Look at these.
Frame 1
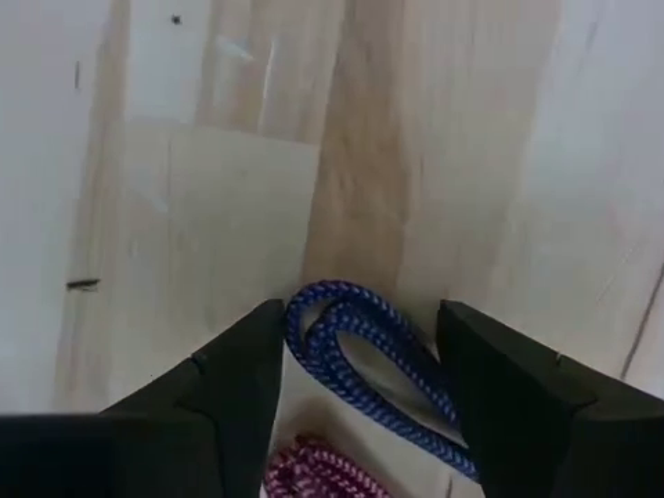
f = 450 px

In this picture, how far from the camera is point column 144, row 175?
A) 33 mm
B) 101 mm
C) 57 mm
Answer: B)
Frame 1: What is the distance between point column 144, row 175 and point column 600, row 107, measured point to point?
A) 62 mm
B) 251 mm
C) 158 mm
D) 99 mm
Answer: D)
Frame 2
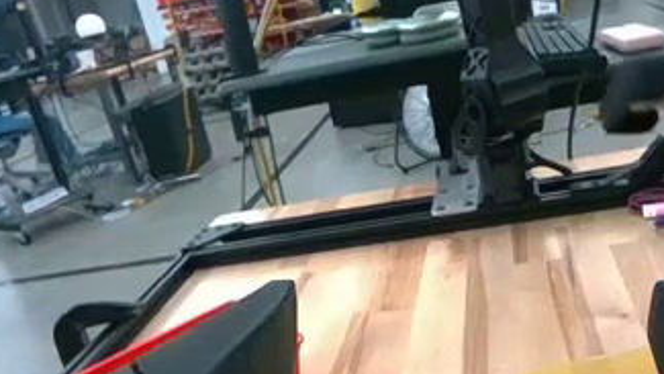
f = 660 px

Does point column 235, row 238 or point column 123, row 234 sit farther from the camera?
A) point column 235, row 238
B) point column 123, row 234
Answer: B)
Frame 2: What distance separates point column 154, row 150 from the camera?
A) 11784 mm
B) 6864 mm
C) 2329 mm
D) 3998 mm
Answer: D)
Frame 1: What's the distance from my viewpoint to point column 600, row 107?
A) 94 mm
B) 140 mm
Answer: A)
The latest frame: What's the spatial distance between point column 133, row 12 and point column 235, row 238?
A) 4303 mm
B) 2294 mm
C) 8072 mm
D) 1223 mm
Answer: A)
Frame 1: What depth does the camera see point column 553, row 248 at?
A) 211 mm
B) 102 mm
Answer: B)
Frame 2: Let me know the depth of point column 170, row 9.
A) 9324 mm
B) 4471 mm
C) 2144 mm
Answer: B)
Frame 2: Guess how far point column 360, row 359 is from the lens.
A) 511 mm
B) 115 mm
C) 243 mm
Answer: A)
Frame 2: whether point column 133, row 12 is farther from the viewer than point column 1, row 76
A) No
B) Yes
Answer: B)
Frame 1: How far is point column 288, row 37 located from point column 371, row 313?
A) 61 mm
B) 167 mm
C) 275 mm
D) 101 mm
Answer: A)
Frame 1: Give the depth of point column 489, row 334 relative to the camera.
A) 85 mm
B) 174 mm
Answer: A)
